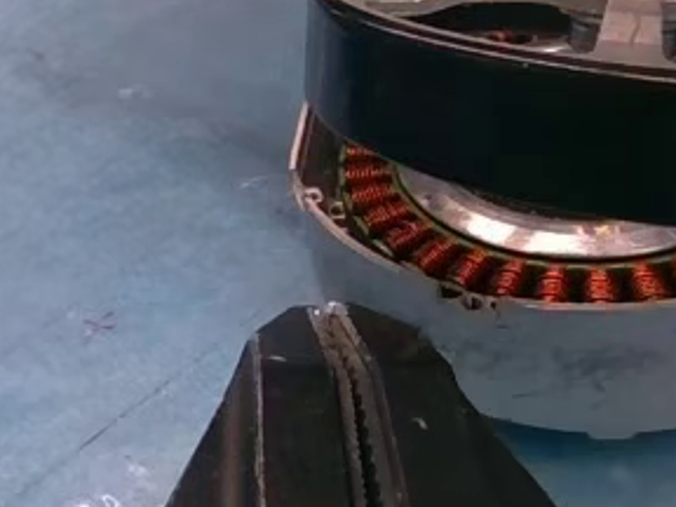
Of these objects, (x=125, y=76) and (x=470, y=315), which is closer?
(x=470, y=315)

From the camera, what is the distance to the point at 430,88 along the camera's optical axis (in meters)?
0.11

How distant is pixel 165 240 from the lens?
0.639 feet

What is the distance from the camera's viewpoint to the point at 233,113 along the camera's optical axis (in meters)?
0.23

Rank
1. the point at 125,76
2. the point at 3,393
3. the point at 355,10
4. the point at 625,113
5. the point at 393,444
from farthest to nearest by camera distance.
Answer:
the point at 125,76 > the point at 3,393 > the point at 355,10 > the point at 625,113 > the point at 393,444

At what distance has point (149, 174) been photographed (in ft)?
0.70

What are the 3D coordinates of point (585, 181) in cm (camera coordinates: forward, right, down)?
(10.1, 2.5, -0.7)

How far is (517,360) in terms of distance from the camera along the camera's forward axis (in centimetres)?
12.7

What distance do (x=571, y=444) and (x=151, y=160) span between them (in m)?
0.12

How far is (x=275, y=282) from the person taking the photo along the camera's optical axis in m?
0.18

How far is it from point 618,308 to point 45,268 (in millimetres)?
123

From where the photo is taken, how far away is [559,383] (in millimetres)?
128

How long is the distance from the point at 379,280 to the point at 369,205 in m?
0.02

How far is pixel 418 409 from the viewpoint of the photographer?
0.259ft

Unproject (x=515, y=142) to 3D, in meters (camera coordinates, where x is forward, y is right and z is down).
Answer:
(0.103, 0.019, -0.012)

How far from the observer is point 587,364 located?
12.4 cm

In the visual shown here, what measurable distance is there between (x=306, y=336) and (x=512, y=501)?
3.0 cm

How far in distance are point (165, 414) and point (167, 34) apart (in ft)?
0.47

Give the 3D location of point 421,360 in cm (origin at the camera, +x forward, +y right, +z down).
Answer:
(8.7, 0.7, 1.0)

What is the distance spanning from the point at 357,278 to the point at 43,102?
0.15m

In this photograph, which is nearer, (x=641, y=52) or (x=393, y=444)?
(x=393, y=444)

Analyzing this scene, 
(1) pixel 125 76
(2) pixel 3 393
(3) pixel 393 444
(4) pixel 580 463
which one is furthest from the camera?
(1) pixel 125 76
